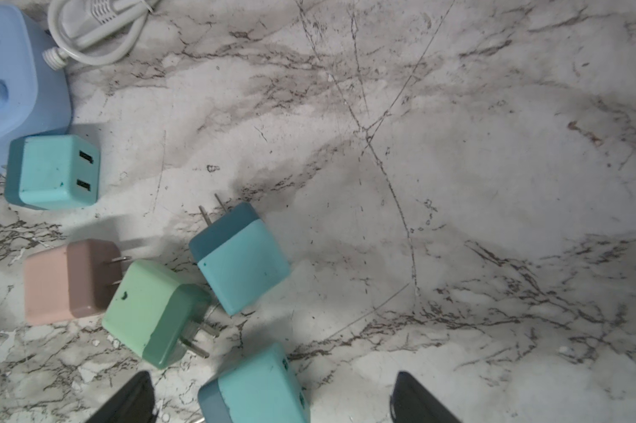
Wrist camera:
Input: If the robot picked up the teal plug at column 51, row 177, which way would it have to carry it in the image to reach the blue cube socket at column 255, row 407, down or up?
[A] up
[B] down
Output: B
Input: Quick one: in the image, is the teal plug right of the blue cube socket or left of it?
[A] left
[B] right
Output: A
